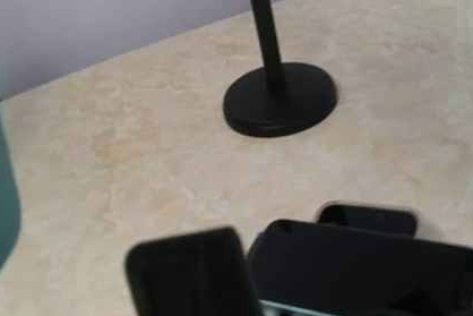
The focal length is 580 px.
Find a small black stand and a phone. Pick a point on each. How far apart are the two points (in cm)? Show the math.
Small black stand: pixel (280, 99), depth ≈ 53.7 cm
Phone: pixel (351, 215), depth ≈ 39.7 cm
Gap in the image plane ≈ 12.2 cm
Depth gap = 53.7 − 39.7 = 14.0 cm
Straight-line distance = √(gap in the image plane² + depth gap²) = √(12.2² + 14.0²) = 18.6 cm
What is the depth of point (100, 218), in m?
0.493
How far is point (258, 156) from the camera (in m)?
0.507
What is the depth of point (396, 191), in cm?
44.0
